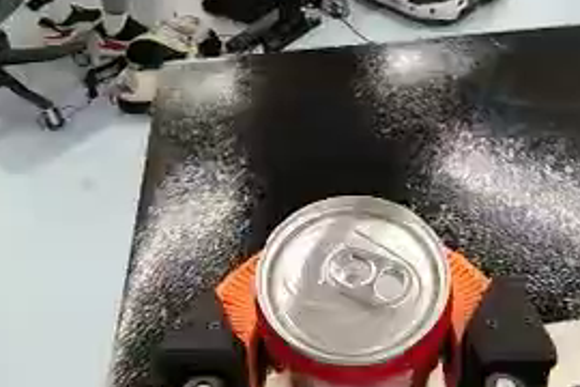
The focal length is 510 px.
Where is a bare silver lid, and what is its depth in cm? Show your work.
Position in the image: (351, 280)
Opposite edges: (256, 280), (447, 280)
Size in pixels = 447 - 256 = 191 px
Real size ≈ 5.7 cm
Depth = focal length × real size / size in pixels = 510 × 5.7 / 191 = 15.2 cm
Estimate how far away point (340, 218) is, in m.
0.168
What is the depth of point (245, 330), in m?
0.146
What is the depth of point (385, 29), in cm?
227.0
